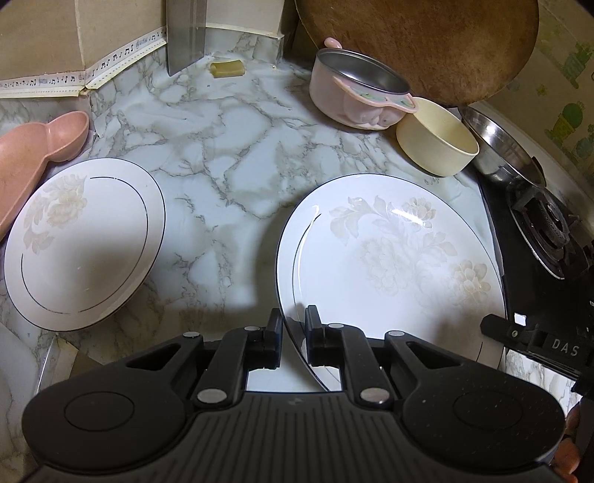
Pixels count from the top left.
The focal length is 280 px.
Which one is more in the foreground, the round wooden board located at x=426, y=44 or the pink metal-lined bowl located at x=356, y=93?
It looks like the pink metal-lined bowl is nearer.
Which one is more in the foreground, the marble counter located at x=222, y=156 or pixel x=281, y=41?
It looks like the marble counter located at x=222, y=156 is nearer.
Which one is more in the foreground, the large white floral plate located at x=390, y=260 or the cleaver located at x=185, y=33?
It looks like the large white floral plate is nearer.
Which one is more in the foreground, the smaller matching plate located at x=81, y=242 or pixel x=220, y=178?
It looks like the smaller matching plate located at x=81, y=242 is nearer.
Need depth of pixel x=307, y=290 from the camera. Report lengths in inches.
Around 7.2 in.
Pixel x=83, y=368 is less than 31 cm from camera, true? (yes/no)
yes
